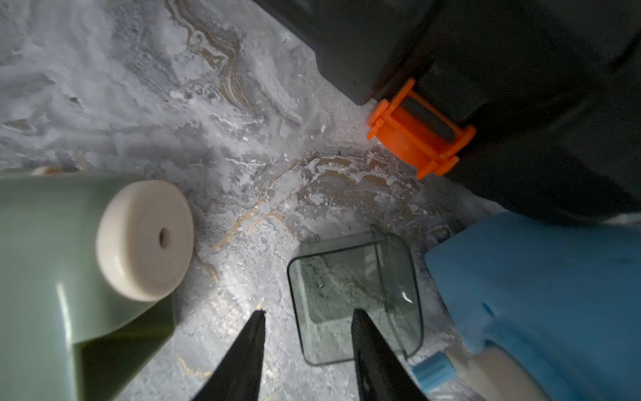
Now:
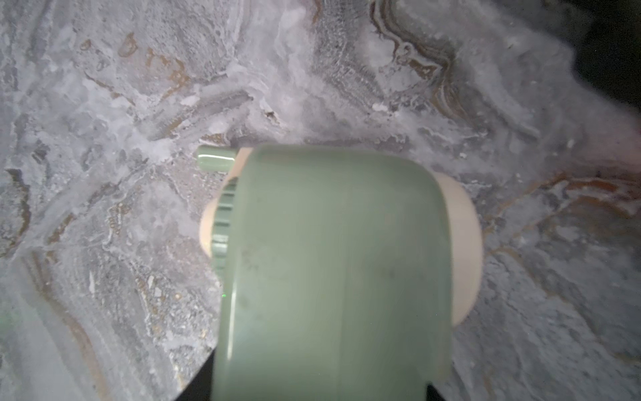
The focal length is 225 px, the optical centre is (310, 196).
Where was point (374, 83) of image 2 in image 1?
[170, 71]
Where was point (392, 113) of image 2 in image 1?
[187, 100]
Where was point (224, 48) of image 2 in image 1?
[16, 24]
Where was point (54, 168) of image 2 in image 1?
out of view
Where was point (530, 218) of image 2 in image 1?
[292, 189]
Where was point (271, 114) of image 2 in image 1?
[75, 100]
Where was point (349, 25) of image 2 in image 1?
[144, 8]
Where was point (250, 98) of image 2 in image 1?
[51, 82]
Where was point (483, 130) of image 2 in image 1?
[261, 117]
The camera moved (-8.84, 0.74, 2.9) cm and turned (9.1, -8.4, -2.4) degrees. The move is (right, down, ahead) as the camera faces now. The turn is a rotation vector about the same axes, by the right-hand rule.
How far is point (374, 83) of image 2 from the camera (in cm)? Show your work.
Match in image 1: (170, 71)
Lens distortion: small, but non-square pixels can throw off triangulation
Estimated depth ≈ 11.4 cm
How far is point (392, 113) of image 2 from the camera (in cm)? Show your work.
Match in image 1: (187, 100)
Lens distortion: small, but non-square pixels can throw off triangulation
Estimated depth ≈ 11.1 cm
